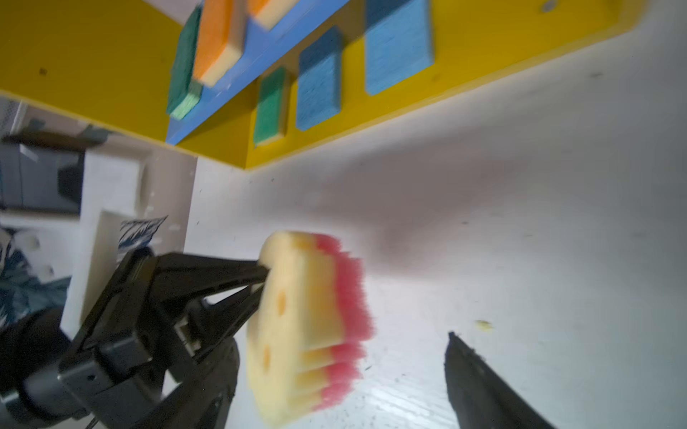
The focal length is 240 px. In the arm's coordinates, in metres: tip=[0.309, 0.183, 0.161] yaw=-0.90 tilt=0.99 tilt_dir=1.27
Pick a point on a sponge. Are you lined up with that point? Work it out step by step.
Sponge: at (297, 326)
Spot straight below the gripper: (454, 316)
Offset right in the image: about -0.026 m
Offset up in the image: about 0.006 m (as if seen from straight overhead; perspective puts the point's pixel below the landing spot)
Image right, in the arm's axes = (cos(yaw), sin(yaw)) = (cos(-0.90), sin(-0.90)) = (0.622, -0.783)
Image up, in the arm's axes = (-sin(yaw), cos(yaw)) = (0.783, 0.622)
Move = offset right * image right + offset up * image up = -0.026 * (0.622, -0.783) + 0.006 * (0.783, 0.622) = (-0.011, 0.024) m
Goal = tip + move = (0.309, 0.183) + (-0.011, 0.024) = (0.298, 0.207) m
Length of the move = sqrt((-0.011)^2 + 0.024^2) = 0.026 m
Lined up (within 0.02 m)? 0.026 >= 0.02, so no
